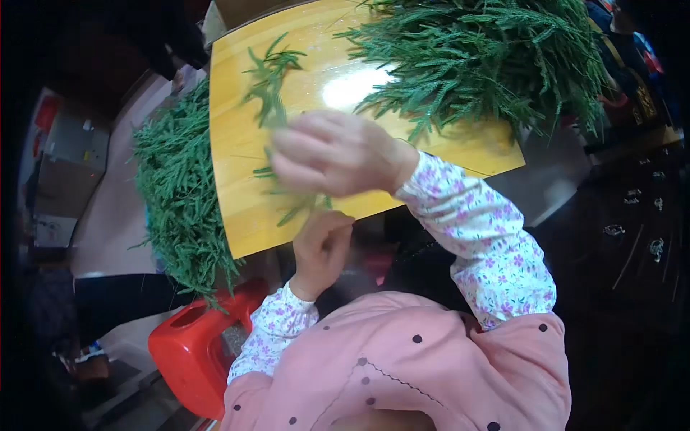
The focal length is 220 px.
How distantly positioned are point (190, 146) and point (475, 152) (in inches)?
26.60

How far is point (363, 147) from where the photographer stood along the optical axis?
0.170 metres

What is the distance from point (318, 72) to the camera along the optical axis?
34.8 centimetres

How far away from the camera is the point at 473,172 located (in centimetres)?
35.1

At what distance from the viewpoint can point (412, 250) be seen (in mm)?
429

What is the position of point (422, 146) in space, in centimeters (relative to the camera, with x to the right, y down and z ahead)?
(11.4, -12.5, 35.3)

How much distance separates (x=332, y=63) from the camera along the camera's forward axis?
1.161ft

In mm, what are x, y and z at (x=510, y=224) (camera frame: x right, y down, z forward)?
(183, 6, 217)

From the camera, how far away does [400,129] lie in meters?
0.358

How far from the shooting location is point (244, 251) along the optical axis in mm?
349

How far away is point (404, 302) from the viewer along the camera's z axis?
33.3 centimetres

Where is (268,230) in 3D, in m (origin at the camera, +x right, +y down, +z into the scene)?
(-0.146, 0.018, 0.349)

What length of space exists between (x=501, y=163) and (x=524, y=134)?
802 mm

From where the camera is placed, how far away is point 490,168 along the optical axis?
35.0 cm
